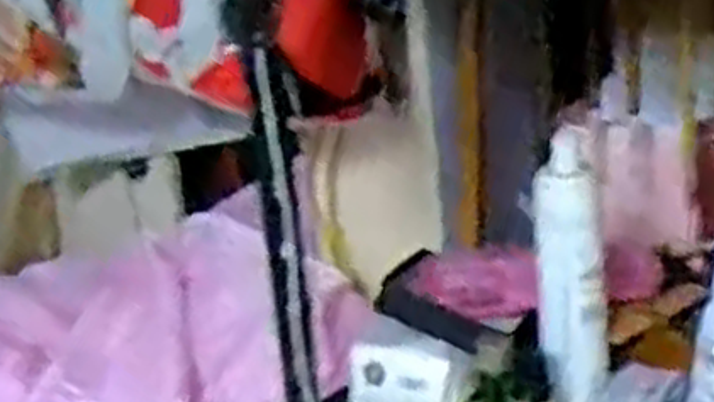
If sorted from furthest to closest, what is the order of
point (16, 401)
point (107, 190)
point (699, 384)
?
point (107, 190) → point (16, 401) → point (699, 384)

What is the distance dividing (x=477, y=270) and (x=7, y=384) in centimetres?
44.1

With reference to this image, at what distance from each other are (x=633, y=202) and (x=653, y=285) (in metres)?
0.09

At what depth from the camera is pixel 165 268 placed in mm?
1101

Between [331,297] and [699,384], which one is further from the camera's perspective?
[331,297]

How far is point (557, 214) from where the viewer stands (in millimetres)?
697

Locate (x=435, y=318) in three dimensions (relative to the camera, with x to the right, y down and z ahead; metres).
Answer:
(0.049, 0.073, 0.751)

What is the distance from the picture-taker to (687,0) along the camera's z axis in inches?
30.03

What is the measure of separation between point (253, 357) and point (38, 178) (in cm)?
46.2

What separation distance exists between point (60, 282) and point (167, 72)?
0.35 m

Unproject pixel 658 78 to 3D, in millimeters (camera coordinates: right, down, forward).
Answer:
(203, -82, 799)

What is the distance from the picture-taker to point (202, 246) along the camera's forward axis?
109.1 cm

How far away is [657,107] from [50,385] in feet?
1.75

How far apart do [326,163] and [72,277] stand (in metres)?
0.30

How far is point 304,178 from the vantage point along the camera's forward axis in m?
1.11

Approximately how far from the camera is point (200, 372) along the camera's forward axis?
3.335 feet

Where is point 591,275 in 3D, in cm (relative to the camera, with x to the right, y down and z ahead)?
(13.9, 4.4, 70.8)

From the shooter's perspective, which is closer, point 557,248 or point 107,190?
point 557,248

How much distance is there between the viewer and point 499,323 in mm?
754

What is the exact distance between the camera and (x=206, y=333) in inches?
40.70

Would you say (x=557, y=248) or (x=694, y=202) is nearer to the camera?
(x=557, y=248)

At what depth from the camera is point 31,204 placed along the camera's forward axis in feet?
4.60

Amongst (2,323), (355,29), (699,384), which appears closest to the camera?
(699,384)
